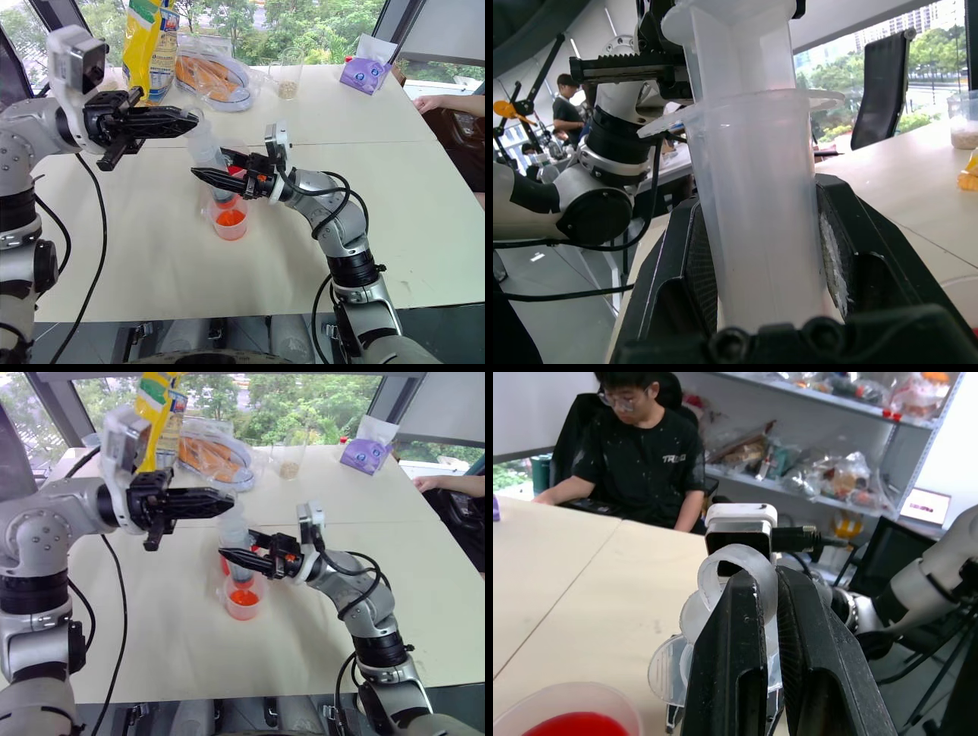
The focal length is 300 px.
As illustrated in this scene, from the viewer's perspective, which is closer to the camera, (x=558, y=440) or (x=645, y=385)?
(x=645, y=385)

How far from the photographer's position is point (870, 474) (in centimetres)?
154.0

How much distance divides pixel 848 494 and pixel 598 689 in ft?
5.06

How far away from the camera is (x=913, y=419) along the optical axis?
1.32 metres

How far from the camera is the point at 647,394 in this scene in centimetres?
94.3

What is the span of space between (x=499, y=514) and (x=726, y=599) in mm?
654

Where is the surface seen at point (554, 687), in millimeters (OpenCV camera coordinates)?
(-133, 97, 216)

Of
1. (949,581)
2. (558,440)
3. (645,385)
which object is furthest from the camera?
(558,440)

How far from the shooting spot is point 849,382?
4.364 feet

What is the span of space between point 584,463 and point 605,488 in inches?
4.13

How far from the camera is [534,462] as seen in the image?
1.23 metres

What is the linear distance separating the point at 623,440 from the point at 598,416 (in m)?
0.12

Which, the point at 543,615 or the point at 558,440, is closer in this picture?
the point at 543,615

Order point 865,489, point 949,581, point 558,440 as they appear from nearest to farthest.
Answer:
point 949,581
point 558,440
point 865,489

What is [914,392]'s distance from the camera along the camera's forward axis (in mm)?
1284

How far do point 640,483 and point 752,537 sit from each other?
97.5cm

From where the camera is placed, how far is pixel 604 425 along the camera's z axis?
1.02 meters

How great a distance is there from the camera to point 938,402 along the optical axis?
1278mm

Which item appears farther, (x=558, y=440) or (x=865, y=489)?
(x=865, y=489)

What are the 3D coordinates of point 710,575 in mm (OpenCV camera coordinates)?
(-10, 8, 116)

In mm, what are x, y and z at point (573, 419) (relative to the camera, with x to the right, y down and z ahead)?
(-587, -487, 1066)

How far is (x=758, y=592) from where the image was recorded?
0.08m

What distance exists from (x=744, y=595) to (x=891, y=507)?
168.0cm
